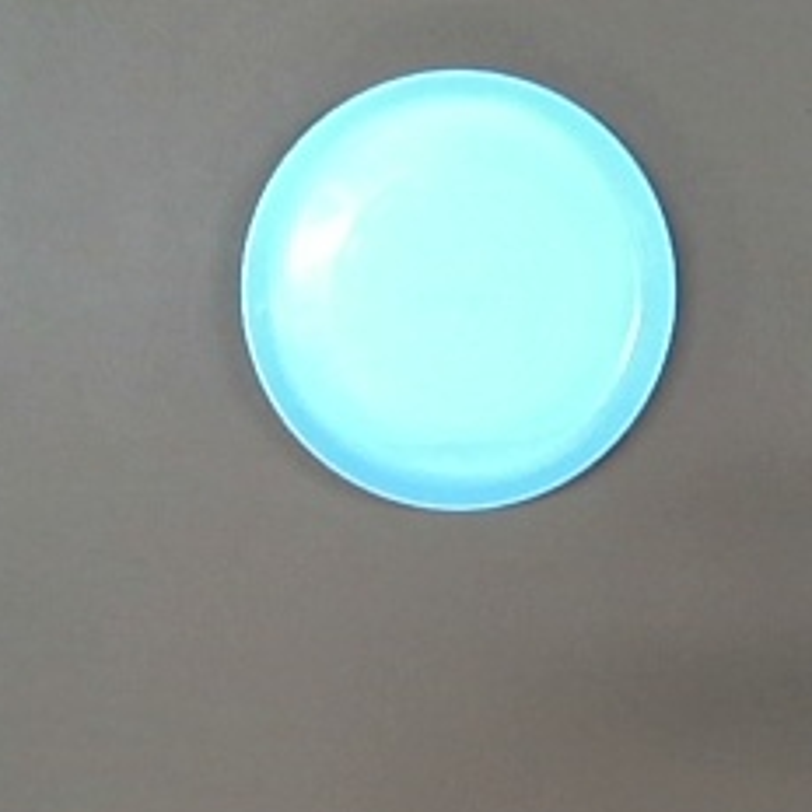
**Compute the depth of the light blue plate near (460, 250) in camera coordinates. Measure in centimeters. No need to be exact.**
Around 59 cm.

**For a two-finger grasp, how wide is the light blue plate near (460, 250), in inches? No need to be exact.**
Best guess: 7 in.

